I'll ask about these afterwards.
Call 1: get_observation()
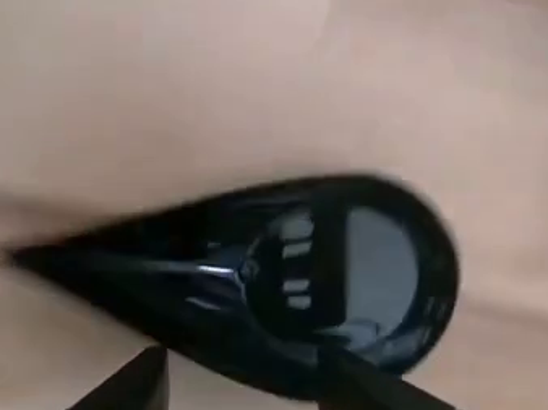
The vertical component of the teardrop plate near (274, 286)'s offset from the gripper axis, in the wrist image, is 1.6 cm up.
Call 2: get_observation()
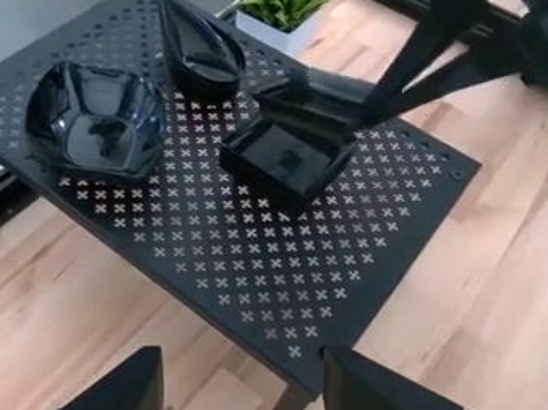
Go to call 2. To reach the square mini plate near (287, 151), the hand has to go right.
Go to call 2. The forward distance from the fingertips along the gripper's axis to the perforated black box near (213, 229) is 21.7 cm.
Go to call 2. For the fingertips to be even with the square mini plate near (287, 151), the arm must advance 23.6 cm.
